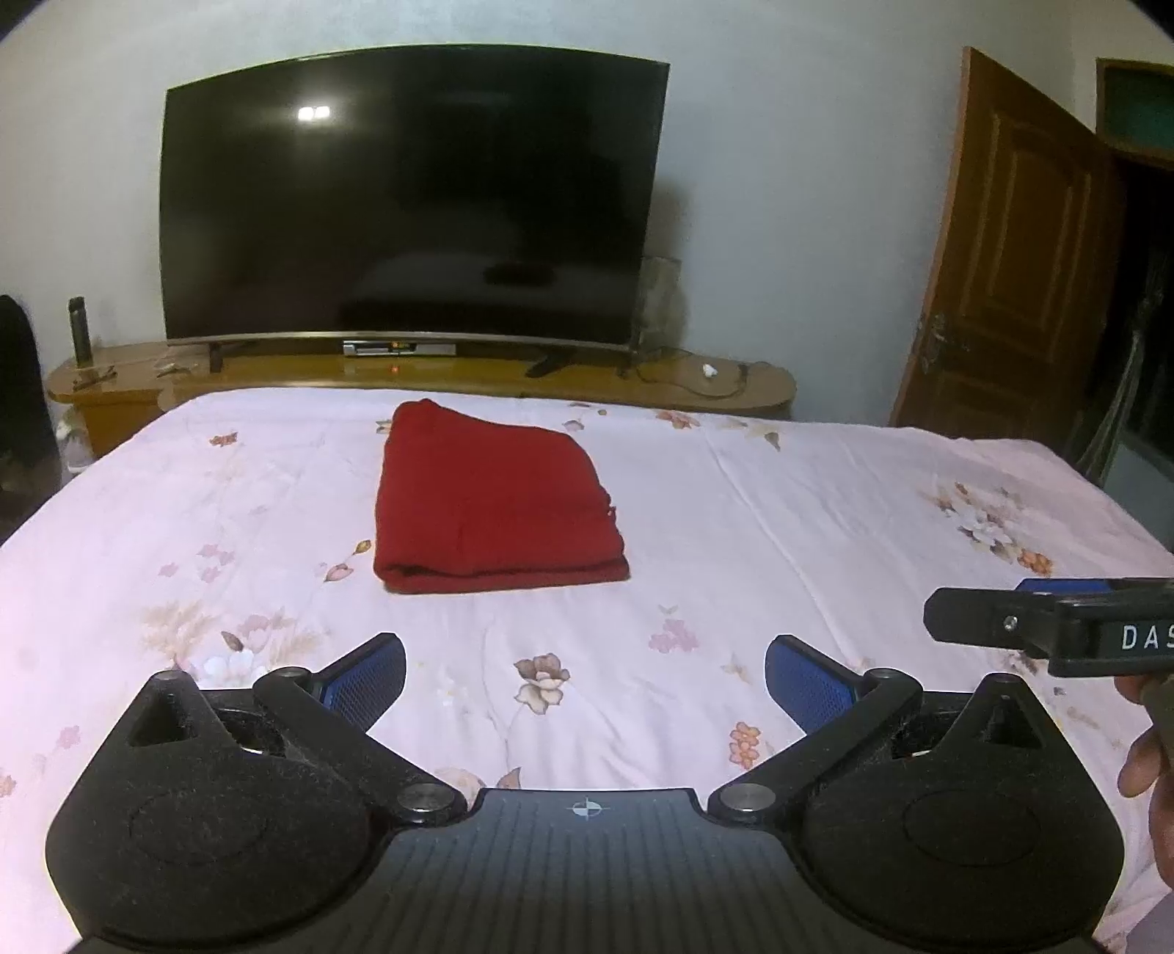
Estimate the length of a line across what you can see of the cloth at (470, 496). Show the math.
Actual size ≈ 22.5 cm
Edge pixels: (376, 496), (609, 496)
Size in pixels = 609 − 376 = 233 px
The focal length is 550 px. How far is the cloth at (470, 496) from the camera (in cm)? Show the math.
Depth = focal length × actual size / size in pixels = 550 × 22.5 / 233 = 53.1 cm
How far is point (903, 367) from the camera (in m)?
1.564
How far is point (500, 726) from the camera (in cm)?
33.9
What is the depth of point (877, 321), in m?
1.483
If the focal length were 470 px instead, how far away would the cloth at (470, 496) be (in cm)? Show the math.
Depth = focal length × actual size / size in pixels = 470 × 22.5 / 233 = 45.4 cm
